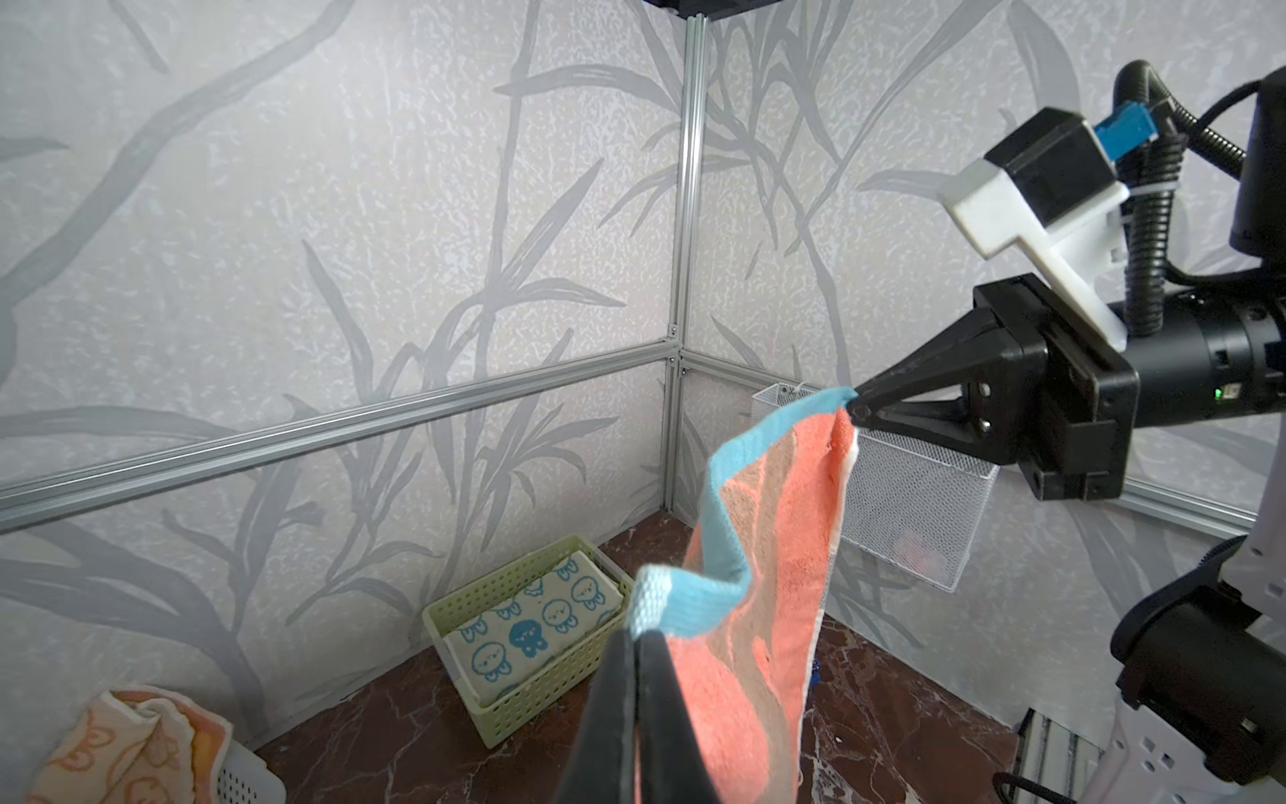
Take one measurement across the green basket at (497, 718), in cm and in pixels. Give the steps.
Actual size ~ 22.0 cm
Opposite edges: (507, 564), (571, 686)
Size in pixels = sqrt((571 - 507)**2 + (686 - 564)**2) = 138 px
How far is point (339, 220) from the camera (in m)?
0.54
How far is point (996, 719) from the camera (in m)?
0.68
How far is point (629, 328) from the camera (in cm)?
92.2
